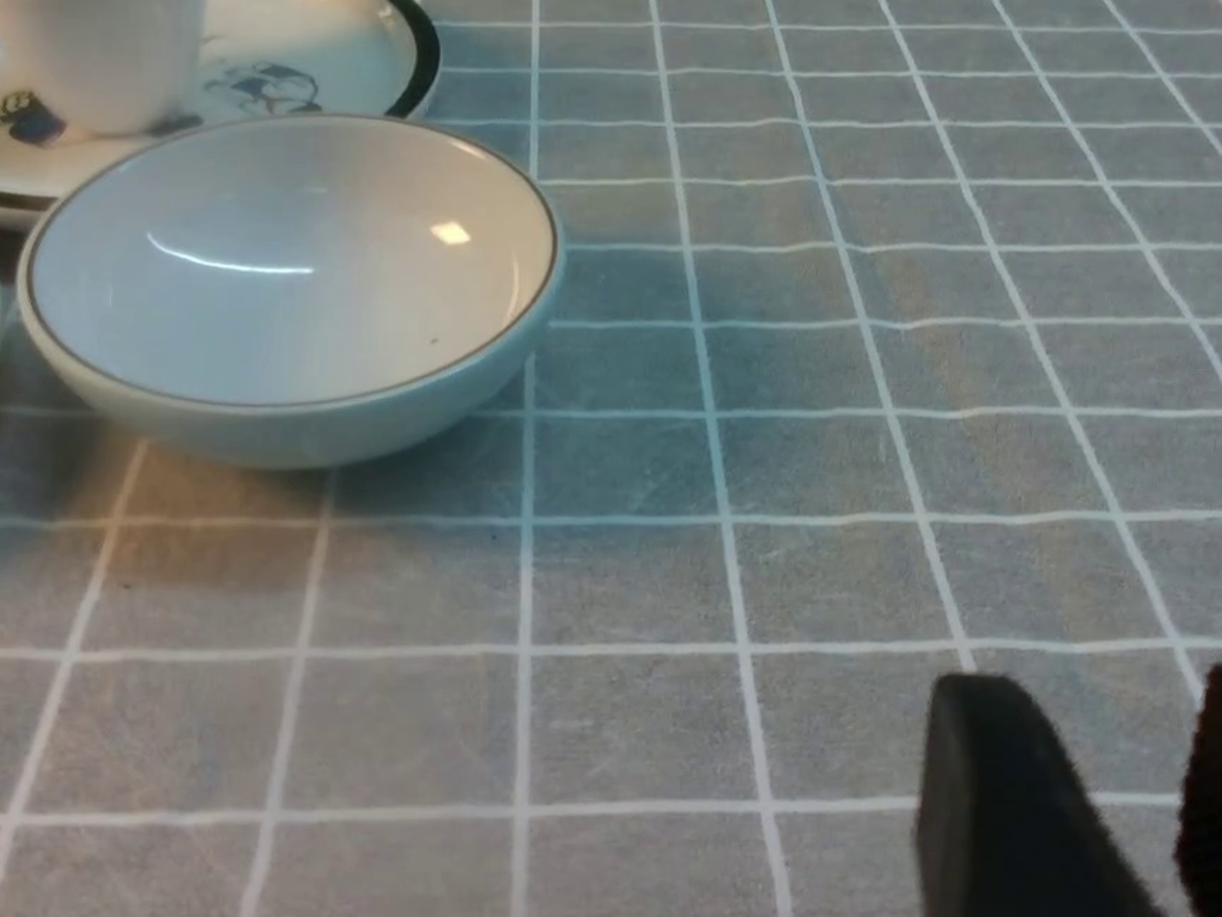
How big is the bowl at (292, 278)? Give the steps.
Physical span ≈ 12.4 cm
Edge pixels: (24, 324), (562, 261)
Span in pixels = sqrt((562 - 24)^2 + (324 - 261)^2) = 542 px
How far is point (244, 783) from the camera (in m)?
0.258
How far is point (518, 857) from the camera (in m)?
0.249
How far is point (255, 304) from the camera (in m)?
0.352
